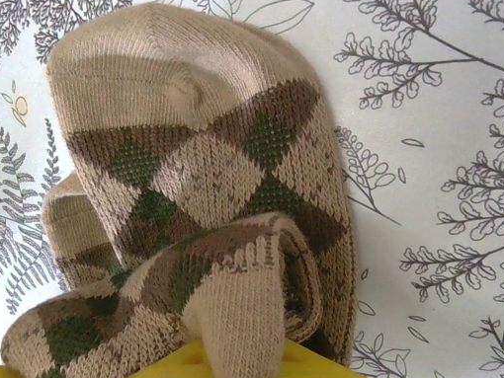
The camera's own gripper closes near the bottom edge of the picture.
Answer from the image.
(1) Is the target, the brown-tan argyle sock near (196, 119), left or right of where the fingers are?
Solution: Hmm, left.
